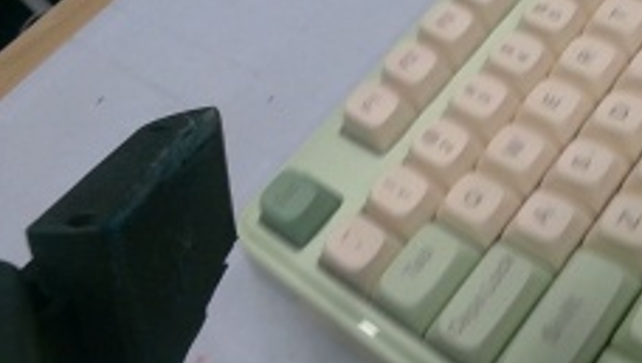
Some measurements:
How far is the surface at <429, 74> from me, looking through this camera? 18.7 cm
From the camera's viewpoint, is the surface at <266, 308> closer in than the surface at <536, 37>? nope
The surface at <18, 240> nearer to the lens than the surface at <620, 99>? nope
